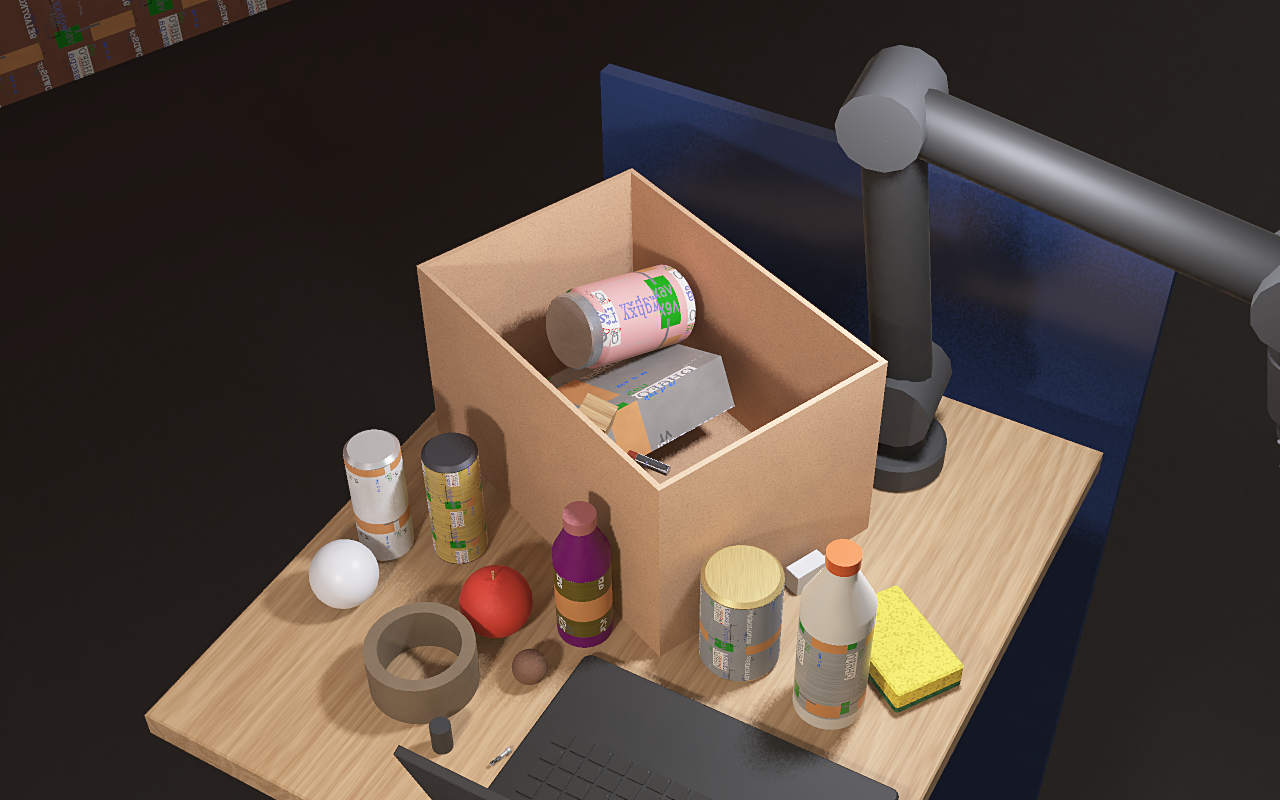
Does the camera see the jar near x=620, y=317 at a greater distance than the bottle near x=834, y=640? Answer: yes
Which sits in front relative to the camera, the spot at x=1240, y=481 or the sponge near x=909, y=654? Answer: The sponge near x=909, y=654 is closer.
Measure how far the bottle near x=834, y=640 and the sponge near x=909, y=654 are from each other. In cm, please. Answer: Straight line: 14 cm.
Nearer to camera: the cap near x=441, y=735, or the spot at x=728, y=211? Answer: That would be the cap near x=441, y=735.
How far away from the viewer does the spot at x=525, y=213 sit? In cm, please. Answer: 352 cm or so.
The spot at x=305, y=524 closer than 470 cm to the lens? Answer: yes
